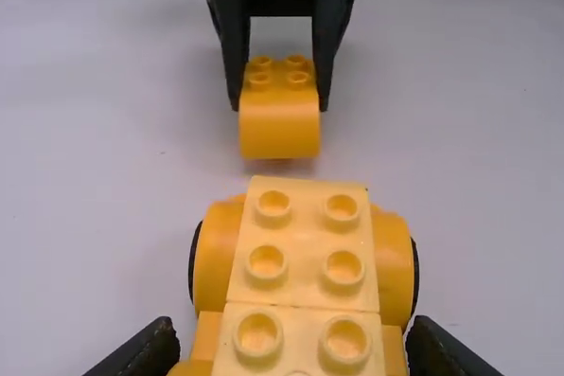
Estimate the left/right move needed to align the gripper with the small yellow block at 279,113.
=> That's 0.3 cm left.
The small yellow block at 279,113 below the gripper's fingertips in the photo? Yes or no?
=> No.
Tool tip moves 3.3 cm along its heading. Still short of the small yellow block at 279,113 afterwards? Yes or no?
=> Yes
